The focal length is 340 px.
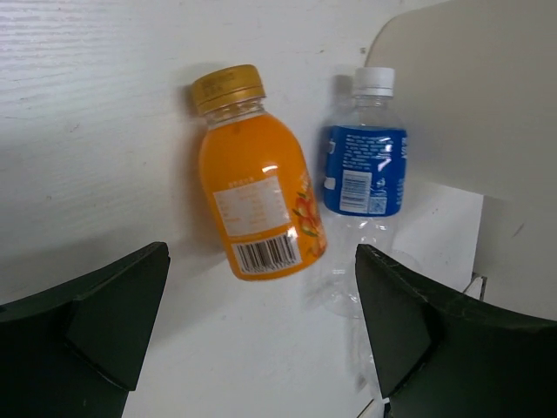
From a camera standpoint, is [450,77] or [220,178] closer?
[220,178]

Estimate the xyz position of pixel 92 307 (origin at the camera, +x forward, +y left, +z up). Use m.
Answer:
(0.090, 0.047, -0.025)

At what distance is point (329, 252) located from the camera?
336 mm

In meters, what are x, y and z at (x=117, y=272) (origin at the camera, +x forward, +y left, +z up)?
(0.106, 0.048, -0.019)

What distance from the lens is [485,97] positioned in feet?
0.78

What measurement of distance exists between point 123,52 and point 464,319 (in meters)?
0.19

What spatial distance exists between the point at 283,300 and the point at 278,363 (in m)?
0.07

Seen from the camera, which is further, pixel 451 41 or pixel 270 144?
pixel 451 41

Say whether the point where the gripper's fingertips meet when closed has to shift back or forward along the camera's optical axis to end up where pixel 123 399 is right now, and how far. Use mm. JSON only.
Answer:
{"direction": "back", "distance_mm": 41}

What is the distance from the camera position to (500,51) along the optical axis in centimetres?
22.7

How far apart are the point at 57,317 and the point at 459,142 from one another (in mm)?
279

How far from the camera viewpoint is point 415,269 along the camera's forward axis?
1.632ft

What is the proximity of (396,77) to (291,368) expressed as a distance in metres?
0.29

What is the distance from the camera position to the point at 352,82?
30.0cm

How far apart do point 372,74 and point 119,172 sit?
0.636 feet

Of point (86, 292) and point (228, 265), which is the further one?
point (228, 265)

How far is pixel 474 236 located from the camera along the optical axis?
26.08 inches

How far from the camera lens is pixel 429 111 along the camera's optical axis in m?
0.27

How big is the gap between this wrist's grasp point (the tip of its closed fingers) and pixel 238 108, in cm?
8.2

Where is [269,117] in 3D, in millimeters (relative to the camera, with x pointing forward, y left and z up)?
(191, 1, 53)

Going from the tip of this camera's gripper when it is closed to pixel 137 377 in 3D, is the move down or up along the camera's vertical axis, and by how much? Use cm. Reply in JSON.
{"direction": "down", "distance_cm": 4.2}

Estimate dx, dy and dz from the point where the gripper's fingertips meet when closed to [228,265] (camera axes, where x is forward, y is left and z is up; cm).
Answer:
(10.5, 2.7, -2.3)

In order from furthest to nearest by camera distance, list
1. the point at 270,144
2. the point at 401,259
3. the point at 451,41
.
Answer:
the point at 401,259, the point at 451,41, the point at 270,144

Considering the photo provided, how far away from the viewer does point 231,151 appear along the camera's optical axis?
0.18m

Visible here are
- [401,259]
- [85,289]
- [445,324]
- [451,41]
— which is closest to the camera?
[445,324]

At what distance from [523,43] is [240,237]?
219 millimetres

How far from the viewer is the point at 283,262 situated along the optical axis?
19.0cm
